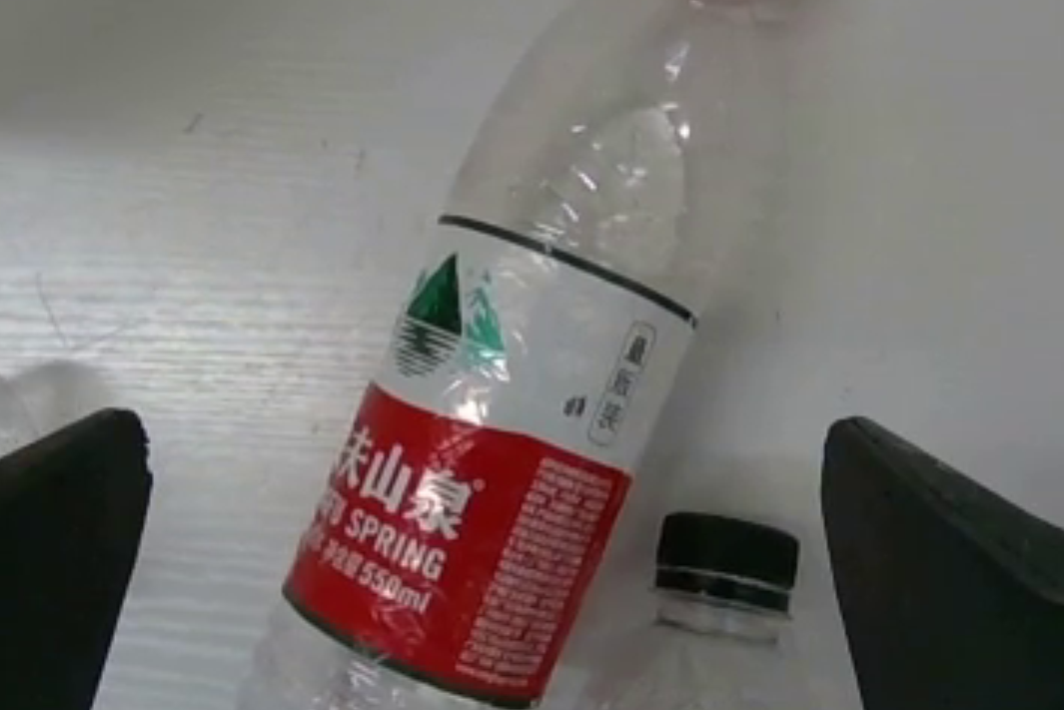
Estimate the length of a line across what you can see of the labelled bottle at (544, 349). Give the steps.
True span ≈ 5.7 cm
Edge pixels: (413, 292), (663, 401)
Span in pixels = √((663 − 413)² + (401 − 292)²) = 273 px
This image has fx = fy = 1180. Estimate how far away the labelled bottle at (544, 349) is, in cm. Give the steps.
Depth = focal length × true span / span in pixels = 1180 × 5.7 / 273 = 24.6 cm
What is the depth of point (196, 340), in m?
0.301
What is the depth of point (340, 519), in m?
0.242
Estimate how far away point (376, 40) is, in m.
0.305
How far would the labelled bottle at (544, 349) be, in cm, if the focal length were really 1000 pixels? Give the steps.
Depth = focal length × true span / span in pixels = 1000 × 5.7 / 273 = 20.9 cm
